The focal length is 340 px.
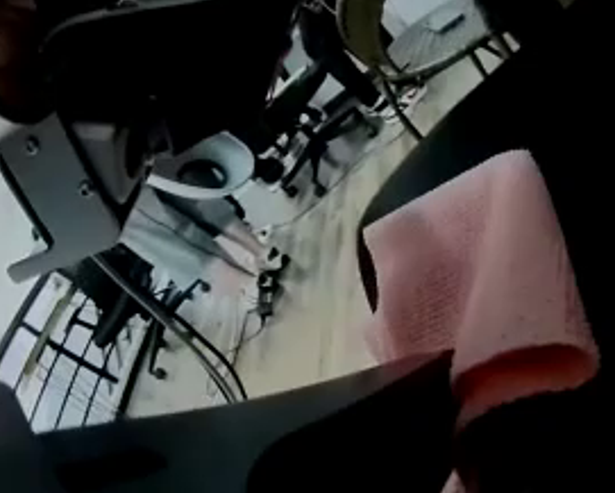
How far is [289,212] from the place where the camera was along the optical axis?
6.231ft

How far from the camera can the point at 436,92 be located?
1.39 meters

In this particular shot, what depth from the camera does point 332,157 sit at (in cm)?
187.2

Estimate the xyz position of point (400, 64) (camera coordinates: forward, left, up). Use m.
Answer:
(0.665, -0.175, 0.389)

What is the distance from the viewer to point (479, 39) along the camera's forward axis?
521 mm

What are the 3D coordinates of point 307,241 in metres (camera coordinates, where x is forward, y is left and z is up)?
(1.516, 0.001, 0.018)

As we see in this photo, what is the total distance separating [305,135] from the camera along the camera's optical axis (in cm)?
191.0

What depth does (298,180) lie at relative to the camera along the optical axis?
197.8 cm

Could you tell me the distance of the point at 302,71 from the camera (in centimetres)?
155.3

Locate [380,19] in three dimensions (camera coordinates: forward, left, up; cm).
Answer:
(52.3, -9.7, 39.3)

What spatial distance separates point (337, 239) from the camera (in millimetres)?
1324

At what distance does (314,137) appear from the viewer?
6.111 ft
